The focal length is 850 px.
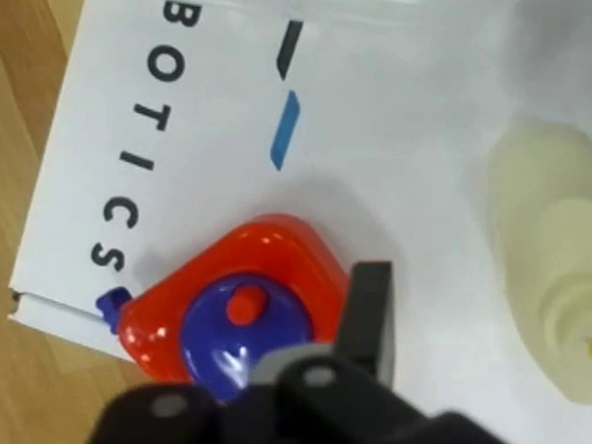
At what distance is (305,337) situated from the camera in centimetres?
22.1

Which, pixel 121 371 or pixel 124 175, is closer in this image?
pixel 124 175

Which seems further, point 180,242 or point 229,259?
point 180,242

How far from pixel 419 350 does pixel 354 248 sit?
1.47 inches

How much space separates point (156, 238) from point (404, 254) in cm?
7.0

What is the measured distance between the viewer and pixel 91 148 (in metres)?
0.248

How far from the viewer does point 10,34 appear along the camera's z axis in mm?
361

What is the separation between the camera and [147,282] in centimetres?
25.9

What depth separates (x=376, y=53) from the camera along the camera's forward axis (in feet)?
0.748

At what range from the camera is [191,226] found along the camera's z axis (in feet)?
0.825

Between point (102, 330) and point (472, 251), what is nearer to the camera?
point (472, 251)

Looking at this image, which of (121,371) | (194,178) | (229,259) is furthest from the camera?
(121,371)

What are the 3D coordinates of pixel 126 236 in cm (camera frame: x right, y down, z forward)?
(-4.6, 0.4, 25.5)

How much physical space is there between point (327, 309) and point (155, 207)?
2.39 inches

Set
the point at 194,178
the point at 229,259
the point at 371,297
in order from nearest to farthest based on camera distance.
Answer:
the point at 371,297 → the point at 229,259 → the point at 194,178

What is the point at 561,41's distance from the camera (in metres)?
0.218

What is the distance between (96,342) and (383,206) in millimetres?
95

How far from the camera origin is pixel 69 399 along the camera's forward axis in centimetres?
40.6

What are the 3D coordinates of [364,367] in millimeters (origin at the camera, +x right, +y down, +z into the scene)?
(10, 21, 124)

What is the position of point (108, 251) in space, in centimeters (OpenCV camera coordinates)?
(-5.2, 0.8, 25.8)

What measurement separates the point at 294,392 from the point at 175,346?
4.70 inches

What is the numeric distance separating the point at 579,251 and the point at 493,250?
8.4 cm

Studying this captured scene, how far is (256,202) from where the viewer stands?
0.808ft
